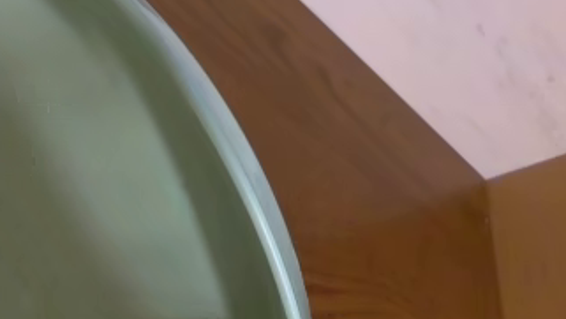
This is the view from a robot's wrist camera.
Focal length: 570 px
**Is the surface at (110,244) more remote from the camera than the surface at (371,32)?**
no

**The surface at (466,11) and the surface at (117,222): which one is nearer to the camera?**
the surface at (117,222)

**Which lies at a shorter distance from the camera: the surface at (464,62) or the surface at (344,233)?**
the surface at (344,233)

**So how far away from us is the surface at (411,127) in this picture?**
73.7 cm

